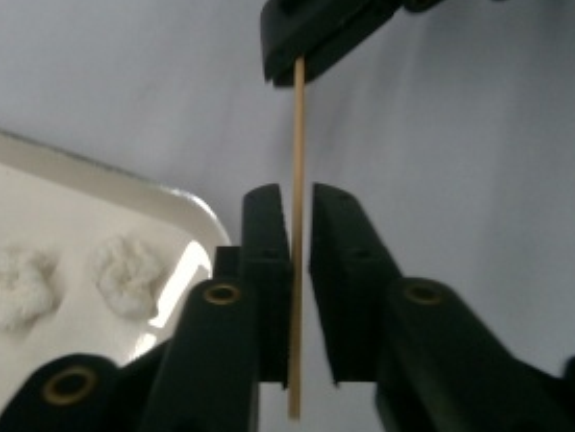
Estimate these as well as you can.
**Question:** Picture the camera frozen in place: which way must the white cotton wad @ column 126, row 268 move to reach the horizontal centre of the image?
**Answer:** right

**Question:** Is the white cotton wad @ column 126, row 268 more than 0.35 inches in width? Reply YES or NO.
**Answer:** YES

